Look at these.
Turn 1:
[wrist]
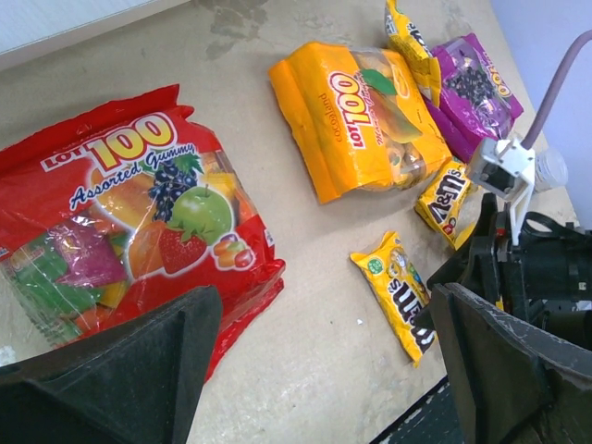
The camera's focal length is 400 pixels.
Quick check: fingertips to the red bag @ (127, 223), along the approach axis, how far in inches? 2.1
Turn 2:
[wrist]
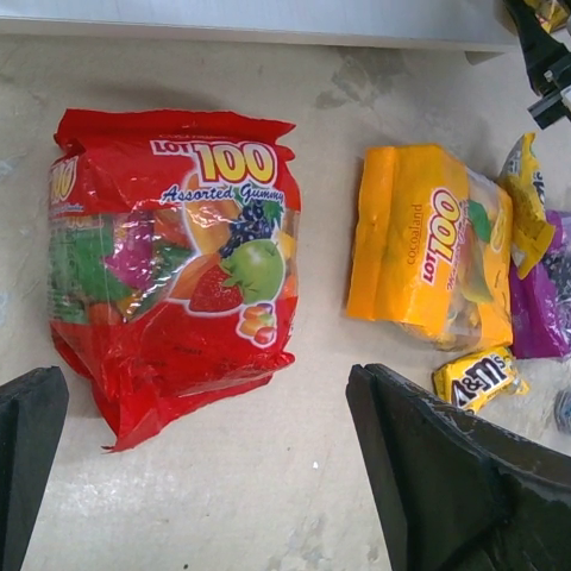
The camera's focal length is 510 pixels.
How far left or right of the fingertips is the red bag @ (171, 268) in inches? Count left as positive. +0.9
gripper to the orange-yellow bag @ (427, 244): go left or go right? right
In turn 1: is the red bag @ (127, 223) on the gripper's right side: No.
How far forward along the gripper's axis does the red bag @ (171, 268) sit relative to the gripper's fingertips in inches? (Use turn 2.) 3.3
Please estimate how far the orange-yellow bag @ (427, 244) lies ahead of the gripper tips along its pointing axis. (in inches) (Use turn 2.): 7.0
